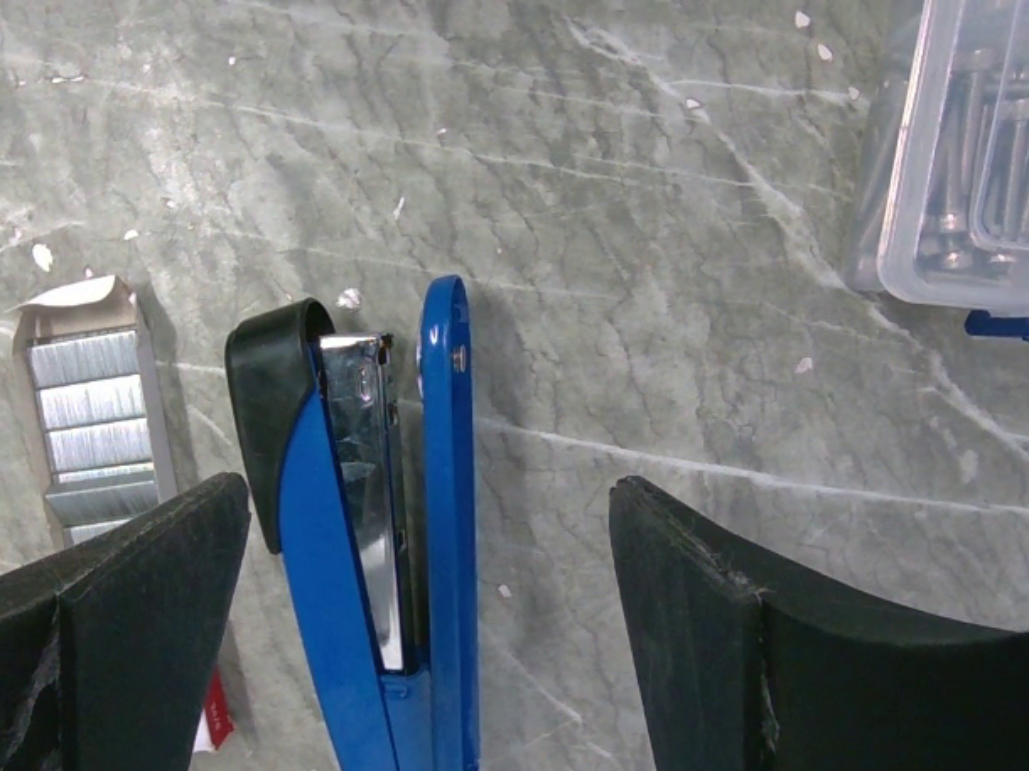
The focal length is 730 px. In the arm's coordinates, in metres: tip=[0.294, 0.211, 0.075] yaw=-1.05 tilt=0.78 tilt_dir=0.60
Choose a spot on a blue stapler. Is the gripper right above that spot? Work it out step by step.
Blue stapler: pixel (380, 581)
Spot straight below the gripper: (442, 466)
Offset right in the picture ≈ -0.018 m
Offset up in the picture ≈ -0.033 m
Picture right, in the arm's axes = (cos(yaw), sin(yaw)) = (cos(-1.05), sin(-1.05)) = (0.498, -0.867)
Picture up, in the arm's axes = (-sin(yaw), cos(yaw)) = (0.867, 0.498)
Move = offset right × picture right + offset up × picture up = -0.018 × (0.498, -0.867) + (-0.033) × (0.867, 0.498) = (-0.038, -0.001) m
New position = tip + move = (0.294, 0.211) + (-0.038, -0.001) = (0.256, 0.210) m
Distance to move = √((-0.038)² + (-0.001)²) = 0.038 m
Lined up (within 0.02 m)? 0.038 ≥ 0.02, so no
